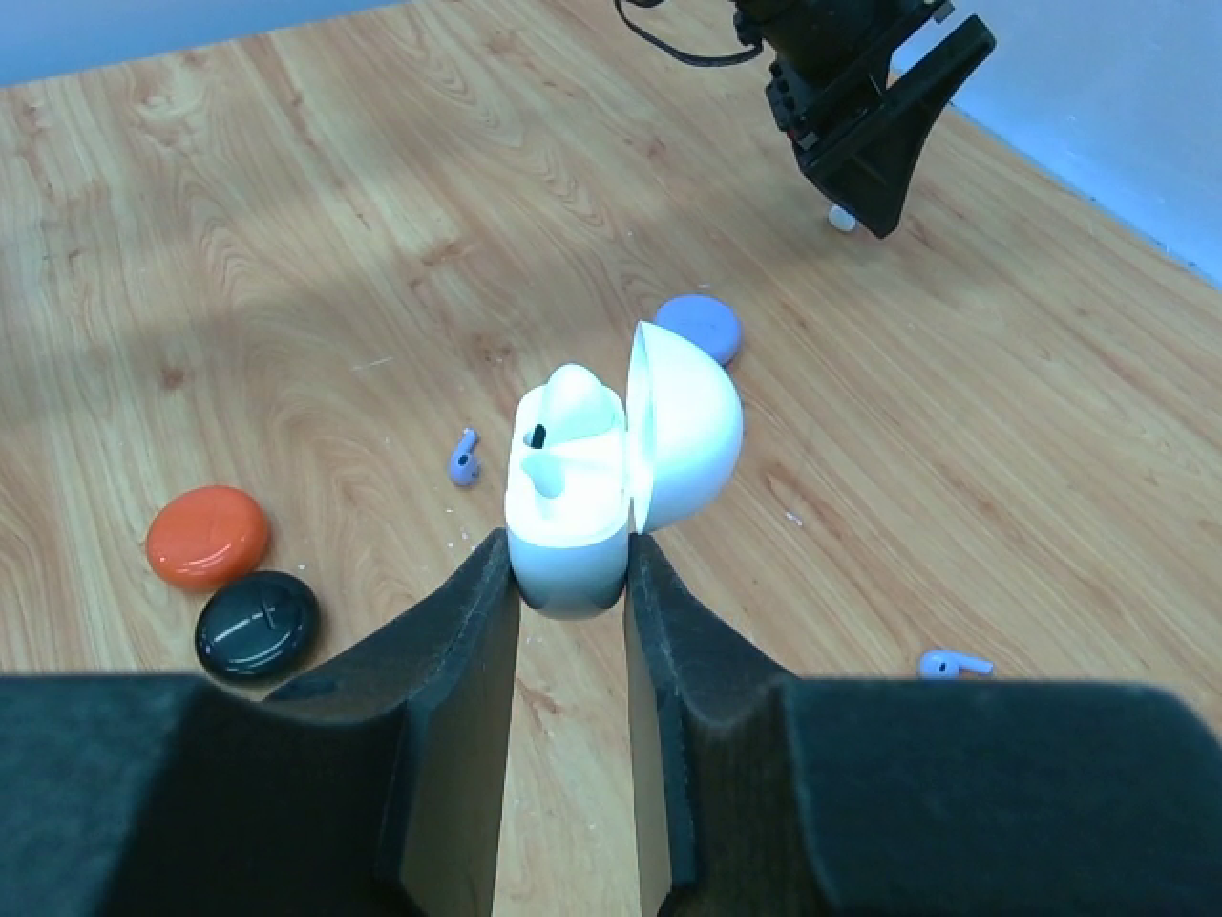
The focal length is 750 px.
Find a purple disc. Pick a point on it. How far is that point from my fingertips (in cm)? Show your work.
Where the fingertips would meet: pixel (573, 551), depth ≈ 14.9 cm
Purple disc: pixel (701, 319), depth ≈ 40.8 cm
Ahead = object depth − fingertip depth = 40.8 − 14.9 = 25.9 cm
Right of the fingertips ≈ 5.9 cm
Down from the fingertips ≈ -9.3 cm
Total distance = √(ahead² + right² + down²) = √(25.9² + 5.9² + (-9.3)²) = 28.1 cm
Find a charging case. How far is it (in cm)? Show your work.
Position in the image: (617, 469)
Edge pixels: (511, 559), (707, 355)
Apparent size = √((707 − 511)² + (559 − 355)²) = 283 px
Real size ≈ 4.7 cm
Depth = focal length × real size / apparent size = 750 × 4.7 / 283 = 12.5 cm
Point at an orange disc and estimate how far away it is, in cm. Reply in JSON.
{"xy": [210, 535], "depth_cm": 31.8}
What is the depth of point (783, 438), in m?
0.39
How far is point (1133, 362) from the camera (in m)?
0.43
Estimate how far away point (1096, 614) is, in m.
0.34
